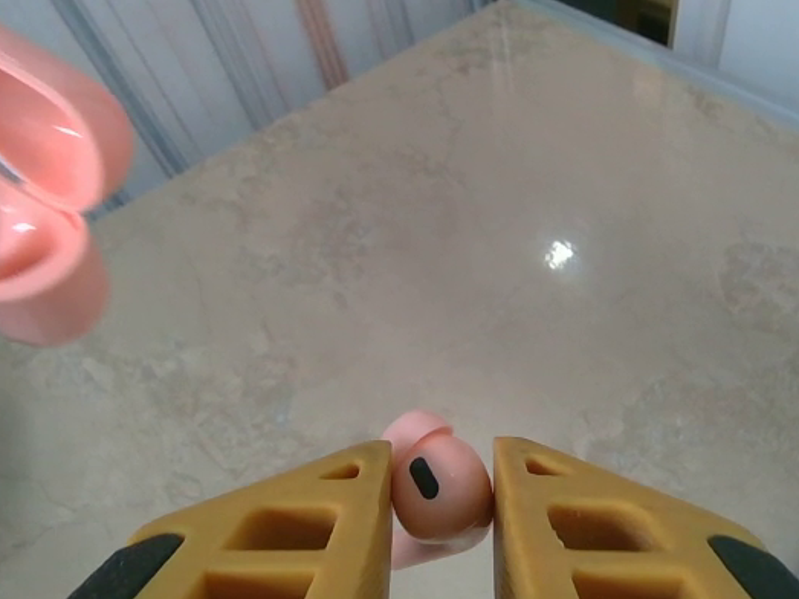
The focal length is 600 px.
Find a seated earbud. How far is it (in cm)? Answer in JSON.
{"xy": [439, 482], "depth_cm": 8.6}
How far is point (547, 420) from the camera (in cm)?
39.9
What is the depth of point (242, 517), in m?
0.069
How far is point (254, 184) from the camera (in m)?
0.616
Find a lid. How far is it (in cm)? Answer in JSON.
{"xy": [42, 116], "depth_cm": 9.8}
